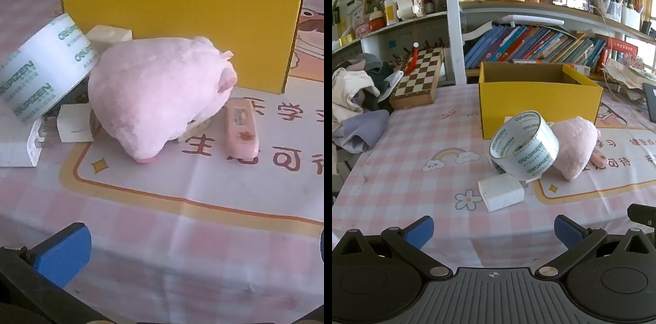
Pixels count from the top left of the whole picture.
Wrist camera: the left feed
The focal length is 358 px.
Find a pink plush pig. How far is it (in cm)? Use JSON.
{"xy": [158, 91], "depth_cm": 23.3}
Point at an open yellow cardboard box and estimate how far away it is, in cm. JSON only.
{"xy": [177, 14], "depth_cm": 32.0}
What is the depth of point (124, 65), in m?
0.234
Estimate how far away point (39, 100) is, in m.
0.218
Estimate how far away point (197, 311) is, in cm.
21.9
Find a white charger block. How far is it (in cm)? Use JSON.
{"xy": [8, 143], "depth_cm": 25.1}
